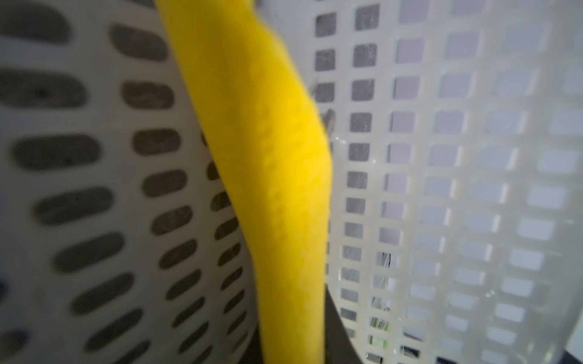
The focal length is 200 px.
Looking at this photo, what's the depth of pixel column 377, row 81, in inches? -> 2.8in or so.
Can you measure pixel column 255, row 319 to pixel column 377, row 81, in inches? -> Estimated: 4.3in.
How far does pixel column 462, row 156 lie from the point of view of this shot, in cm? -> The depth is 7.3cm.
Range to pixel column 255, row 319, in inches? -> About 3.8in.
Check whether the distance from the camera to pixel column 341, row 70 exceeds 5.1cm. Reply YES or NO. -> YES
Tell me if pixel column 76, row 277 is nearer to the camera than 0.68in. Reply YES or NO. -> NO
